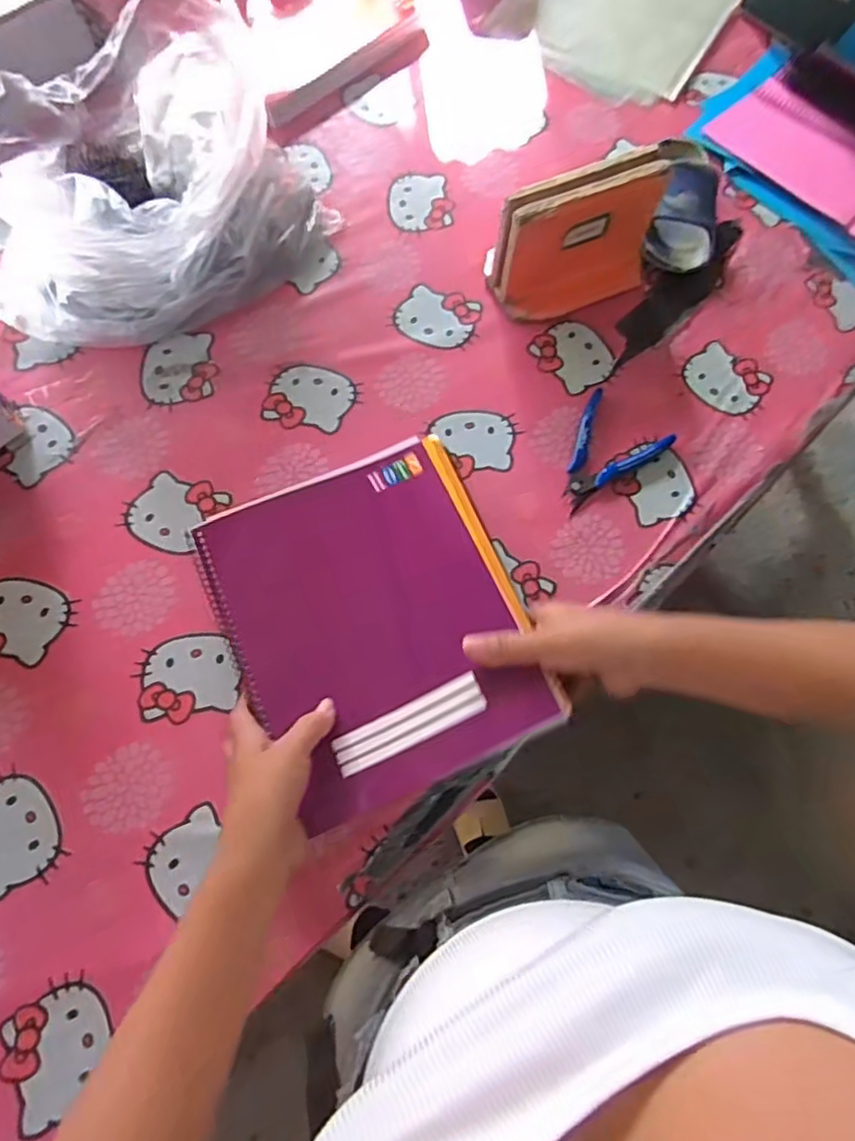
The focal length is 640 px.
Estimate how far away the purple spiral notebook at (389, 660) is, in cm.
48.0
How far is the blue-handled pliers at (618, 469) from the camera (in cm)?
60.2
